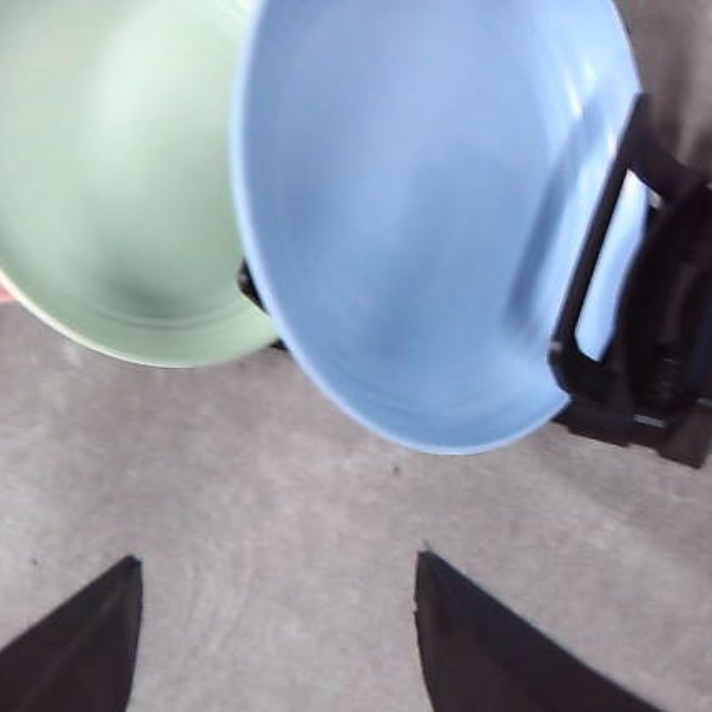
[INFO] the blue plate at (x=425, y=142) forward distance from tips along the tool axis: 7.6 in
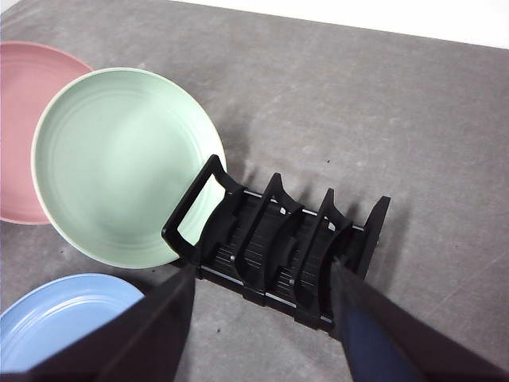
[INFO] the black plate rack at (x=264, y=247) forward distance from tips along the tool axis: 9.1 in
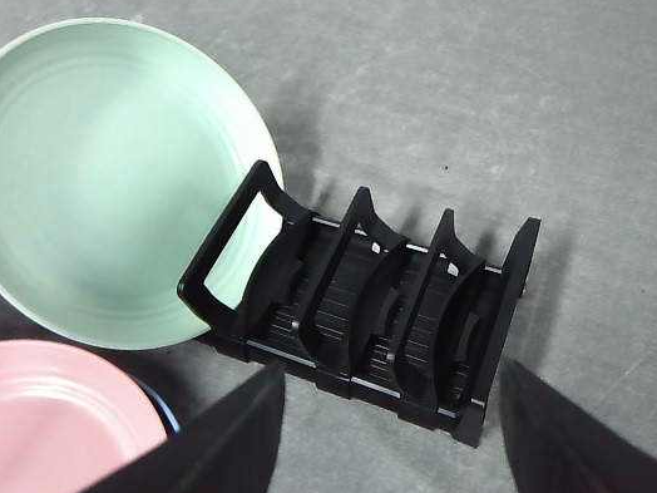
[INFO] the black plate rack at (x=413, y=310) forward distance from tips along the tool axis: 6.7 in
